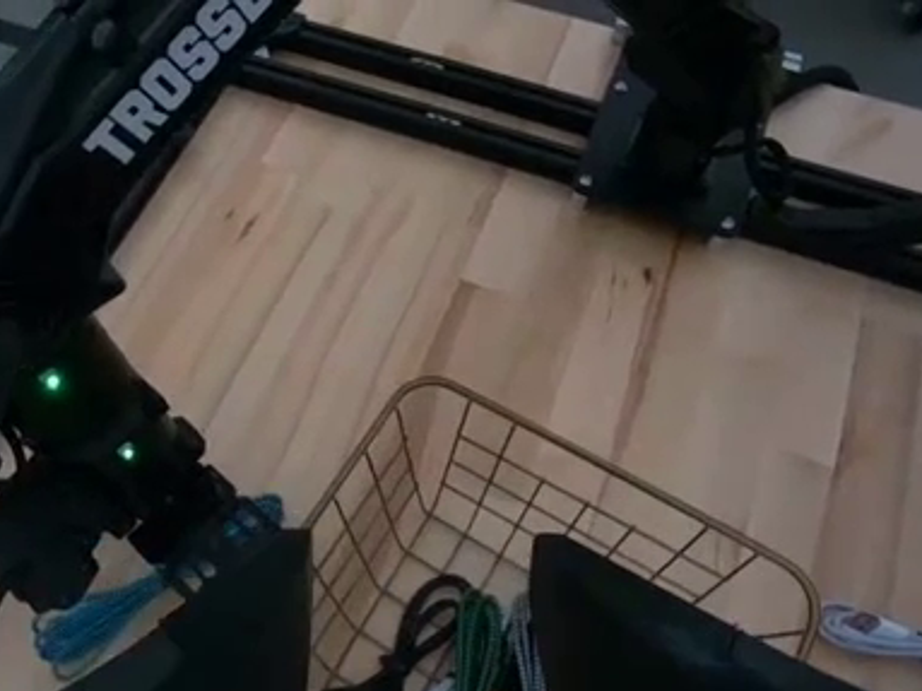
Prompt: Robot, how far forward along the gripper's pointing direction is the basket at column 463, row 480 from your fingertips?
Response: about 0.374 metres

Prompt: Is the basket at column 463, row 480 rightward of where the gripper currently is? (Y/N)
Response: Y

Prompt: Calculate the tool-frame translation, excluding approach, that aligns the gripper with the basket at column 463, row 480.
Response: right: 0.053 metres; down: 0.142 metres

